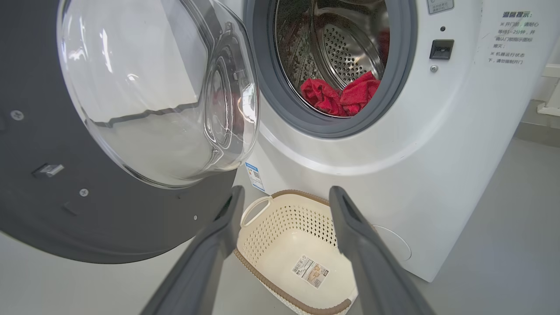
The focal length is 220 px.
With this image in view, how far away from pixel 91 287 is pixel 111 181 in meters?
0.616

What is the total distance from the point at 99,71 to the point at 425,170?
39.9 cm

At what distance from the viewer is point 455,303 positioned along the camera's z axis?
0.417m

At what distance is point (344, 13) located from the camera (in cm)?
58.2

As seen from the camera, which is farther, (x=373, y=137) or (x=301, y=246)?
(x=301, y=246)

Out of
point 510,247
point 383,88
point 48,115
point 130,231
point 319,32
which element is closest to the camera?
point 48,115

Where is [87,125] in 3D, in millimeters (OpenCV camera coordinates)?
(-161, -43, 175)

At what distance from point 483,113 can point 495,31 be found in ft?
0.268

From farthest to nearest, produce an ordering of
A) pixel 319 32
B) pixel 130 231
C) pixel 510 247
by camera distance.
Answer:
pixel 319 32, pixel 510 247, pixel 130 231

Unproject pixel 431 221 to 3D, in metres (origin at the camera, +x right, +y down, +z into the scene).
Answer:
(0.251, 0.074, 0.349)

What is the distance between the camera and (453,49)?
23.0 centimetres

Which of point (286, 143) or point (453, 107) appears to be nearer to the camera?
point (453, 107)

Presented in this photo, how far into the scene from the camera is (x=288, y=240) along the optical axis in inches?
23.82

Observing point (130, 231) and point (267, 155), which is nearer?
point (130, 231)

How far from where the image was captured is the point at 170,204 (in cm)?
27.4

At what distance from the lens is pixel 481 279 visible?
0.443m

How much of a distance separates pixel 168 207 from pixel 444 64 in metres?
0.376

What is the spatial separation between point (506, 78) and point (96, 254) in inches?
17.20

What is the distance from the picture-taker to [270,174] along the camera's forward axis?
2.090ft

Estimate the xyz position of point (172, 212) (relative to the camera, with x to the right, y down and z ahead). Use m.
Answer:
(-0.139, 0.047, 0.279)

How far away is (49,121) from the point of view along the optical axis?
0.152m

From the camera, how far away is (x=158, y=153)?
0.236 meters

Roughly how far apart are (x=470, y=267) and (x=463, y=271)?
23 mm
